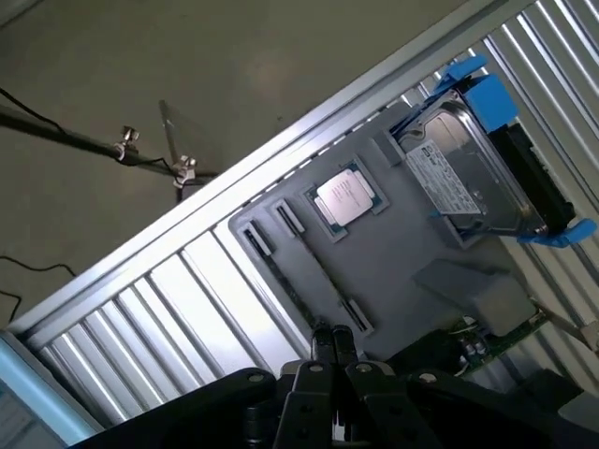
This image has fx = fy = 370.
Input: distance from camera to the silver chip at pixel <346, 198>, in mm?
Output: roughly 334 millimetres
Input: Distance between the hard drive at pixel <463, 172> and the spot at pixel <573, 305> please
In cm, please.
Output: roughly 23.2 centimetres
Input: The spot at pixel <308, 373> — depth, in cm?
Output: roughly 10.4 centimetres
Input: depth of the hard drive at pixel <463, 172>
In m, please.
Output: roughly 0.239 metres
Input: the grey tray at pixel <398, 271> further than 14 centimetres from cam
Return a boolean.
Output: true
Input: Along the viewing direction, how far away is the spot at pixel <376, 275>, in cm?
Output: roughly 34.7 centimetres
